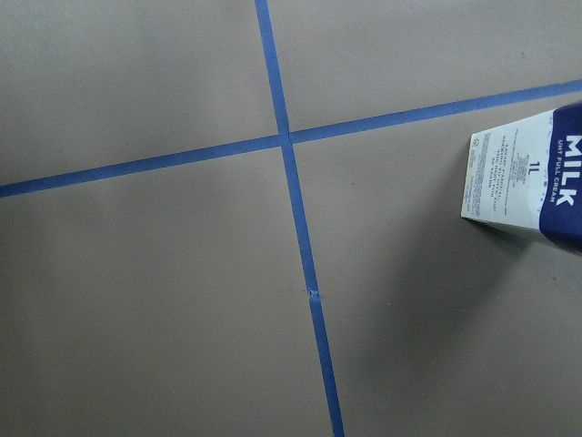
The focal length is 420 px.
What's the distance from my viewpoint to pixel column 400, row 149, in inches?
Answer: about 13.7 in
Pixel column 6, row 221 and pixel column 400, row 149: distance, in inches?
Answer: about 13.1 in
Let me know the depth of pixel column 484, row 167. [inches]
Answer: about 12.5 in
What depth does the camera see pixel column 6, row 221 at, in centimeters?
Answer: about 35.1 cm
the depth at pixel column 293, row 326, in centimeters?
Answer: about 36.1 cm
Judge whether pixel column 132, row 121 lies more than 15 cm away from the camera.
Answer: yep
